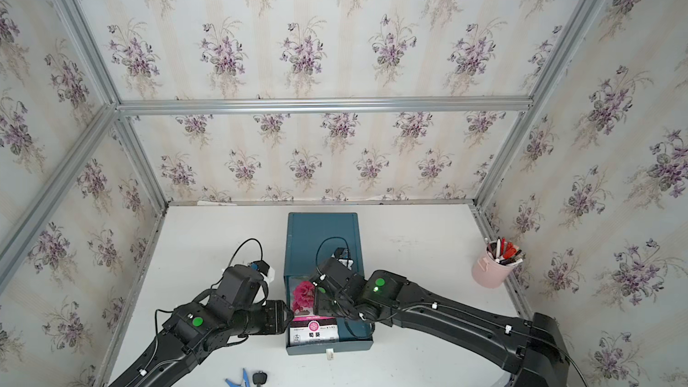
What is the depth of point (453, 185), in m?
1.234
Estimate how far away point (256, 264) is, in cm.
69.6
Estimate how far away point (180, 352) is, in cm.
47.2
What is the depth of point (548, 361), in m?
0.417
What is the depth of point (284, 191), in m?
1.229
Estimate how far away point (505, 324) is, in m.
0.458
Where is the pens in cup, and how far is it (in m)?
(504, 253), 0.968 m
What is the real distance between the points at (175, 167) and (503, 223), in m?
1.145
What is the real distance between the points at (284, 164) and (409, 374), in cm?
74.6
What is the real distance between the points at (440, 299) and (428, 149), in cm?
74.9
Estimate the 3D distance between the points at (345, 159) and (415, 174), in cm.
26.5
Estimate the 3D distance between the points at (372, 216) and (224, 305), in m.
0.808
